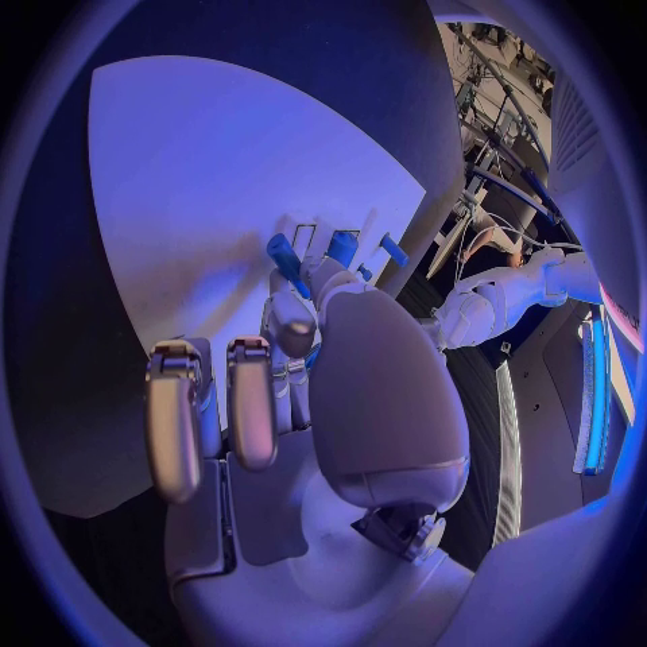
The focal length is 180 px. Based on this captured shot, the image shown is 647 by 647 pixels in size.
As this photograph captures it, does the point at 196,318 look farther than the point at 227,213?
Yes

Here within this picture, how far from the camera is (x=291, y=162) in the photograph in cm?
9.5

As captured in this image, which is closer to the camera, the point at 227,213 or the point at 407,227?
the point at 227,213

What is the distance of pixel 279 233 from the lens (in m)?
0.12

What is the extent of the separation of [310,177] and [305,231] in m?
0.03

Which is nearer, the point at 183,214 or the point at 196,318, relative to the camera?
the point at 183,214

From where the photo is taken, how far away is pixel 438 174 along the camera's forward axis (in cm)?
25.6

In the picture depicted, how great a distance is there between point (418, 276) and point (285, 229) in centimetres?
240.7

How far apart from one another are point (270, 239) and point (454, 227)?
1.82 meters

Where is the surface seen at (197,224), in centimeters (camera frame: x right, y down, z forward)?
(-6.5, -4.2, 7.9)

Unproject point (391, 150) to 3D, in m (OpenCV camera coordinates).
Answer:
(0.073, -0.139, 0.143)

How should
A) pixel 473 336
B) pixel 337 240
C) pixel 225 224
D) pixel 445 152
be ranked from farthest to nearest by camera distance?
pixel 473 336 → pixel 445 152 → pixel 337 240 → pixel 225 224

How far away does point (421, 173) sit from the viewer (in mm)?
211

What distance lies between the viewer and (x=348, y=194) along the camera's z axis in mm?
147

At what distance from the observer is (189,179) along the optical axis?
2.48 inches

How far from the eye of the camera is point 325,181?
4.78 inches

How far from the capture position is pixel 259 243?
0.389ft

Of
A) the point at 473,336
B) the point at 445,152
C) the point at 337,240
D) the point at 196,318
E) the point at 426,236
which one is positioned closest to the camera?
the point at 196,318

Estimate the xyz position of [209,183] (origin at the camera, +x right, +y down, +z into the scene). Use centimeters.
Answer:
(-5.5, -5.6, 7.1)

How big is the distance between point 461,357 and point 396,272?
6.164 feet

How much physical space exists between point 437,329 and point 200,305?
400 millimetres

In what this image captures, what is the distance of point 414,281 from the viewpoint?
2090mm
